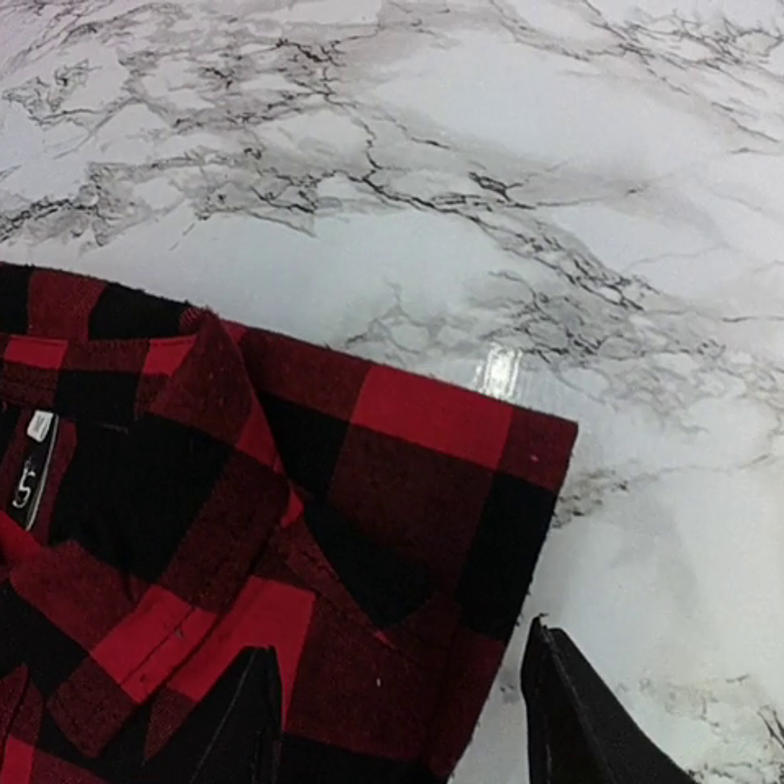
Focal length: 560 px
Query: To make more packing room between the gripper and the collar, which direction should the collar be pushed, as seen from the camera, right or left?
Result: left
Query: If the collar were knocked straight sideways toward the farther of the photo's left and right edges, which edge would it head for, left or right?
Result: right
